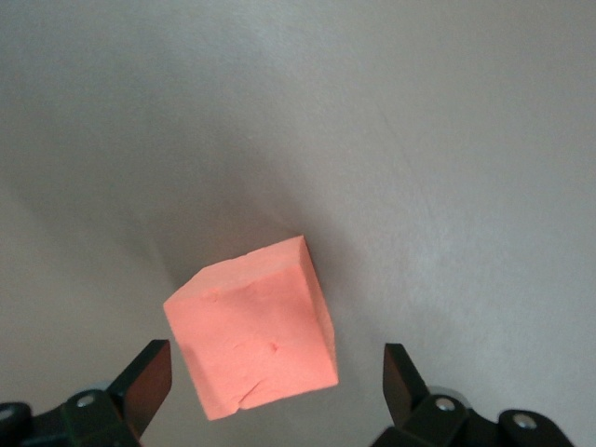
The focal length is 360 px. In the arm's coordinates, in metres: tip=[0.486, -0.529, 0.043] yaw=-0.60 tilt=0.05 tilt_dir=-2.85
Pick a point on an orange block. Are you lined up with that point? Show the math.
Orange block: pixel (252, 336)
Where the gripper would land: (278, 363)
Error right in the image ≈ -0.010 m
Error up in the image ≈ 0.018 m
Image right, in the arm's axes = (cos(yaw), sin(yaw)) = (cos(-0.60), sin(-0.60)) = (0.825, -0.565)
Image up, in the arm's axes = (-sin(yaw), cos(yaw)) = (0.565, 0.825)
Move = error right × image right + error up × image up = -0.010 × (0.825, -0.565) + 0.018 × (0.565, 0.825) = (0.002, 0.020) m
New position = tip + move = (0.486, -0.529) + (0.002, 0.020) = (0.488, -0.509) m
Length of the move = √(0.002² + 0.020²) = 0.02010 m
Lined up (within 0.02 m)? 0.02010 ≥ 0.02, so no
